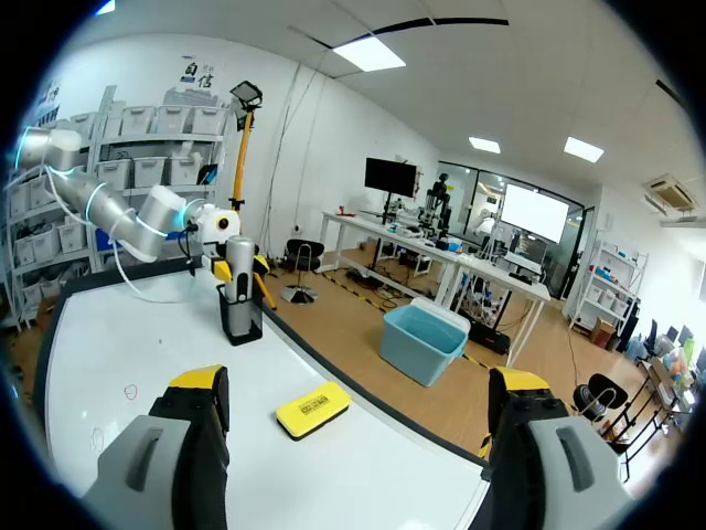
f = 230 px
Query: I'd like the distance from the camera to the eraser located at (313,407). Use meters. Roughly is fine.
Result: 0.28 meters
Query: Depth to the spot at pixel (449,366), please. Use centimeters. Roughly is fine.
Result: 159 centimeters
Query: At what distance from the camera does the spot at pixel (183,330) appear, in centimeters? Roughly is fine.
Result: 37 centimeters
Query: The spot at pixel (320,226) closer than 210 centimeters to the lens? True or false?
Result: false
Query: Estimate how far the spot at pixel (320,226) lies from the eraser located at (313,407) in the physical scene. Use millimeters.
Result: 3191 millimeters
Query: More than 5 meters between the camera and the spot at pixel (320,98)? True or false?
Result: false
